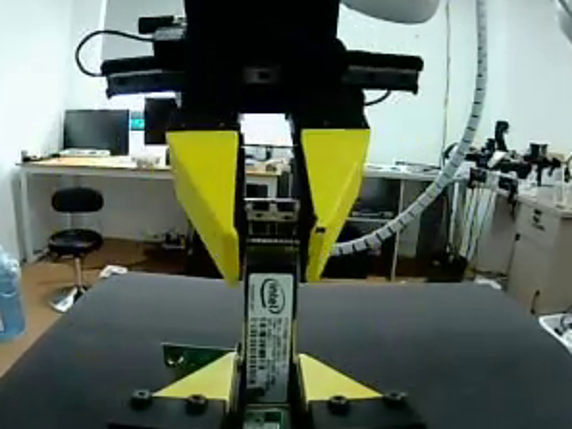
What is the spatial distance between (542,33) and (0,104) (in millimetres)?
4076

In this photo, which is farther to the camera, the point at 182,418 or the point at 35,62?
the point at 35,62

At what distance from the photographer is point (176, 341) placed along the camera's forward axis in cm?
46.2

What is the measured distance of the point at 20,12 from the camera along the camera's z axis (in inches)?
81.40

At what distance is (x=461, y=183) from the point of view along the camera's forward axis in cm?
255.2

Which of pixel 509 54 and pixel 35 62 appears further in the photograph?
pixel 509 54

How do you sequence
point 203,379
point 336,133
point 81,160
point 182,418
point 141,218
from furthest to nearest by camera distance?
point 141,218 → point 81,160 → point 336,133 → point 203,379 → point 182,418

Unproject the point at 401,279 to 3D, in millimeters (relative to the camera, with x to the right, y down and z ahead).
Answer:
(774, 438, 2615)

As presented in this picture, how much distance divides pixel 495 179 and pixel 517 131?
3.424 ft

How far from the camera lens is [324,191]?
0.135m

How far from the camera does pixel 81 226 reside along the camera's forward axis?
9.436ft

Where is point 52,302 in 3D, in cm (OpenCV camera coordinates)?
(-131.8, 51.4, 199.7)

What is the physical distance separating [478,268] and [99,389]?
2.474 metres

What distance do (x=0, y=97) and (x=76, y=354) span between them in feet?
8.168

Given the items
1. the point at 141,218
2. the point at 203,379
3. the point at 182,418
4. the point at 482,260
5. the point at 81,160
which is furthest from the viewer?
the point at 141,218

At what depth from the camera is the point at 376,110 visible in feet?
9.487

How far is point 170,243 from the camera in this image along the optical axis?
3.064m

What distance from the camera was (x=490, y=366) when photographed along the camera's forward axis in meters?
0.419

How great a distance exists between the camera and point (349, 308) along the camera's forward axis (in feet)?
1.886

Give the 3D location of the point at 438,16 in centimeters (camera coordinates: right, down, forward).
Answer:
(120.6, -153.4, 273.7)

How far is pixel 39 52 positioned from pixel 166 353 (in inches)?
120.80

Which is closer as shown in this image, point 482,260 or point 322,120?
point 322,120

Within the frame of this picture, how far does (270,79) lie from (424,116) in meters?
3.015
